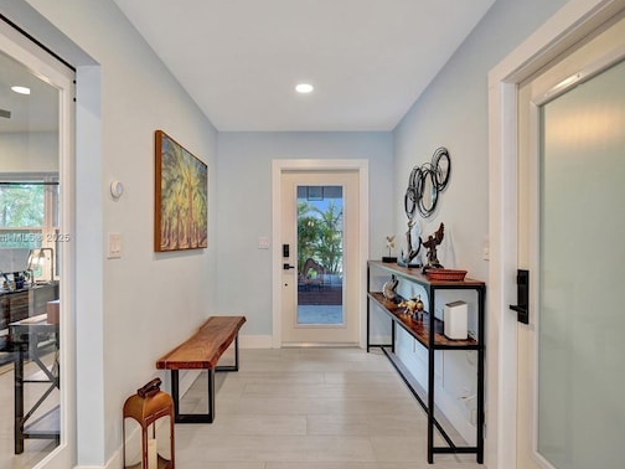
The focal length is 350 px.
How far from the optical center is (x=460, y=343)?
6.61 ft

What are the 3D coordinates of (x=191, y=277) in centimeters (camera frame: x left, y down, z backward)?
(108, 38, -310)

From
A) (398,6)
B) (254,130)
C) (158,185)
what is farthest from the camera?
(254,130)

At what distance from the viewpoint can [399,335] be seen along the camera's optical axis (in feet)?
12.1

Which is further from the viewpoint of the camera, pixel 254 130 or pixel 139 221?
pixel 254 130

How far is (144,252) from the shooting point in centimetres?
215

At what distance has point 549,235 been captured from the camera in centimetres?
159

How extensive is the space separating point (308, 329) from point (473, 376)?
2.32 metres

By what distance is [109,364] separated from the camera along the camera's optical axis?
5.74ft

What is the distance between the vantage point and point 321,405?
2.64 metres

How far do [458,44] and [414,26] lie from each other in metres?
0.38

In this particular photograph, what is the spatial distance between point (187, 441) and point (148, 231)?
52.8 inches

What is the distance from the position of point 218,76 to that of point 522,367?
2693 mm

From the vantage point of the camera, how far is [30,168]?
155cm

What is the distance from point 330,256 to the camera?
13.7ft

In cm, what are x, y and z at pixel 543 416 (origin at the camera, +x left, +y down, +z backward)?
(-106, 83, -162)

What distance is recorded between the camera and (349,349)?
157 inches

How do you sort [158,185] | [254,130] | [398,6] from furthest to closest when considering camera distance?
[254,130] > [158,185] > [398,6]

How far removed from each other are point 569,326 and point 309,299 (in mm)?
2972

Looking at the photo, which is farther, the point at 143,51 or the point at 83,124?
the point at 143,51

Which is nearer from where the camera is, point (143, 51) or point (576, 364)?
point (576, 364)

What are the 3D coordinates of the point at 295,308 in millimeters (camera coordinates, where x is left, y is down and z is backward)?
(204, 886, -4195)

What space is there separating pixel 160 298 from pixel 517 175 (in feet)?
7.48
